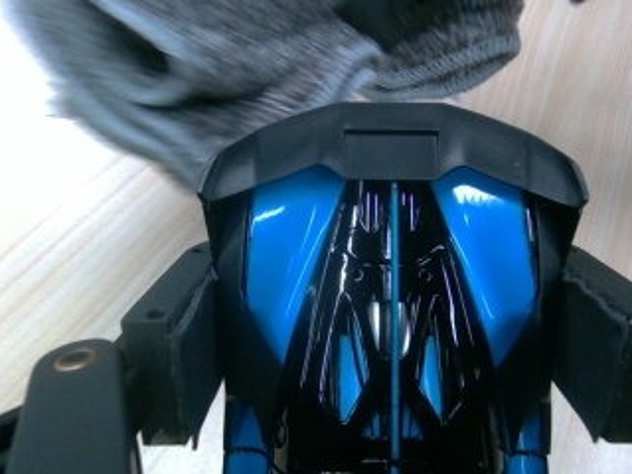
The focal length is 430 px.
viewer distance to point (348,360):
7.4 centimeters
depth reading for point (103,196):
20.7 centimeters
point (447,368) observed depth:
7.3 centimeters
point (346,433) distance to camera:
7.5 centimeters
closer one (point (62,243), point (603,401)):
Point (603,401)
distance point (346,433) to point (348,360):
1.3 centimeters
